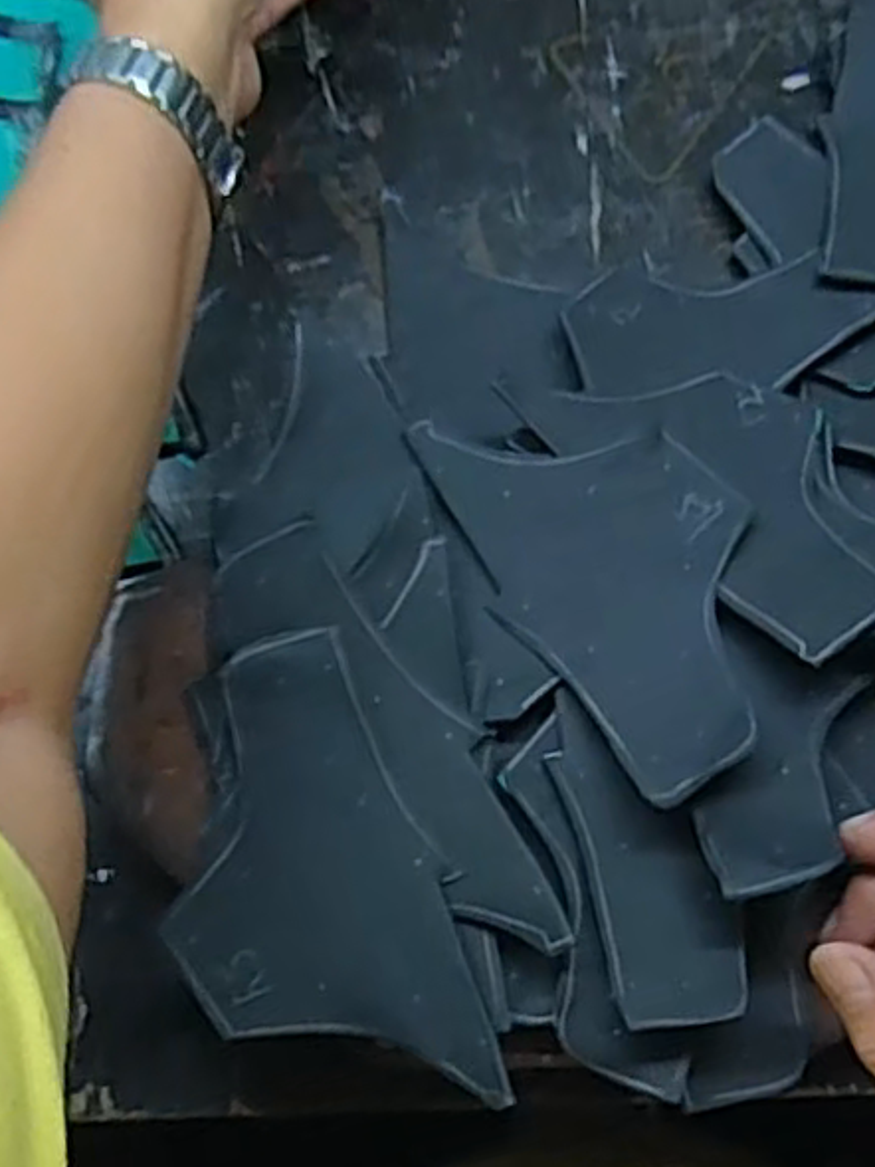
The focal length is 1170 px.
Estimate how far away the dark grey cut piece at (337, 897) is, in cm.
34.0
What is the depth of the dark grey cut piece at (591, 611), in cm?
36.2
